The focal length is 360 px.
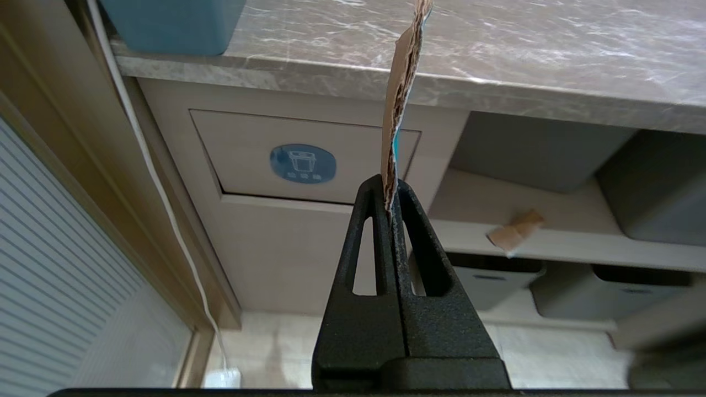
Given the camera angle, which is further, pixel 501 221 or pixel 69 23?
pixel 501 221

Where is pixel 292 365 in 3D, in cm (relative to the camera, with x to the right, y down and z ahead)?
(-16.6, 45.4, 99.8)

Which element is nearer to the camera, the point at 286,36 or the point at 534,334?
the point at 286,36

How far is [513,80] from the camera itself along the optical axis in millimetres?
371

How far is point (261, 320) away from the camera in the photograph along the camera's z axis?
106.2 cm

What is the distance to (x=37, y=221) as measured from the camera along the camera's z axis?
1.364ft

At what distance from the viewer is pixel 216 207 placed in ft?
2.064

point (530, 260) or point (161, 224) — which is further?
point (530, 260)

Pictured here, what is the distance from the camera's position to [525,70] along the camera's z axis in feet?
1.264

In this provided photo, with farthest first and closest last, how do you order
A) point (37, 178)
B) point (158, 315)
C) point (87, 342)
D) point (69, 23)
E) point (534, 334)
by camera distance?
1. point (534, 334)
2. point (158, 315)
3. point (87, 342)
4. point (37, 178)
5. point (69, 23)

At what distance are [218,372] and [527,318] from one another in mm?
905

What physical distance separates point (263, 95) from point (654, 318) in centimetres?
116.1

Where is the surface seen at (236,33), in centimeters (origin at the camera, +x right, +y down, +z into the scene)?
(-12.0, -17.5, 37.4)

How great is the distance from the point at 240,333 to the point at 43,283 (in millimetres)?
673

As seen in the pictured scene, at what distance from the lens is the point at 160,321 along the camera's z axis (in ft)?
2.437

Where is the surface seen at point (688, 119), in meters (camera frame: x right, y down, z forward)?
(0.368, -0.090, 0.392)

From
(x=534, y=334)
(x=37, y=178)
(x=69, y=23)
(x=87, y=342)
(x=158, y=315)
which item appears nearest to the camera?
(x=69, y=23)

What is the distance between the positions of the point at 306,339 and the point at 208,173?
2.164 feet

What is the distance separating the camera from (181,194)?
57.6 cm

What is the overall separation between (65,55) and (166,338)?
24.90 inches

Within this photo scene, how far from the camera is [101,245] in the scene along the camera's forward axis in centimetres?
53.0

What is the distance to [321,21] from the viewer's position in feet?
1.327

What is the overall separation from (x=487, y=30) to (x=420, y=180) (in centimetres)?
21.9
